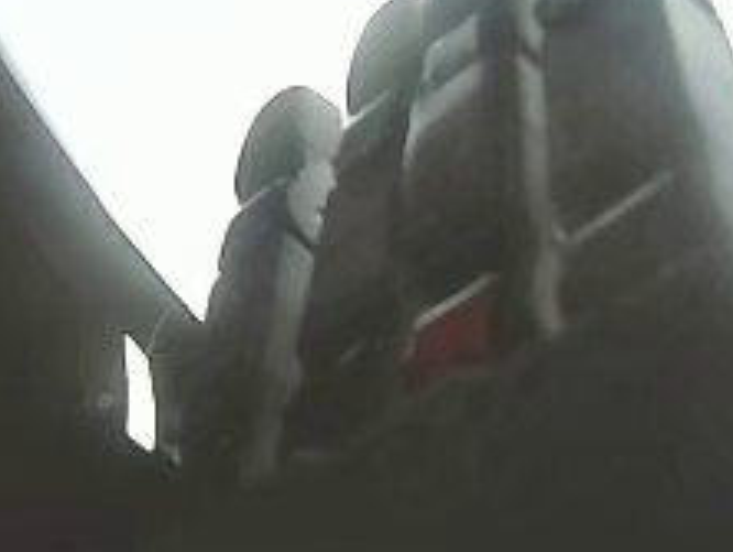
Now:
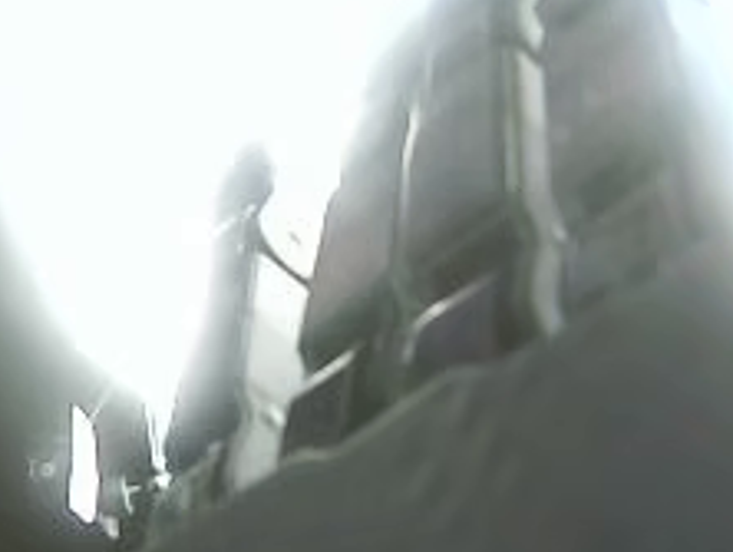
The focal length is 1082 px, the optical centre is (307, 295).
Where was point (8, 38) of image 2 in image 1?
out of view
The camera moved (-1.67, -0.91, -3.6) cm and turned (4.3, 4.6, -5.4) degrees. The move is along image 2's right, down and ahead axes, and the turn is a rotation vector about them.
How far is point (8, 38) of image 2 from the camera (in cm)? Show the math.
Same point in image 1: out of view, so can't triangulate
Estimated depth ≈ 71.6 cm
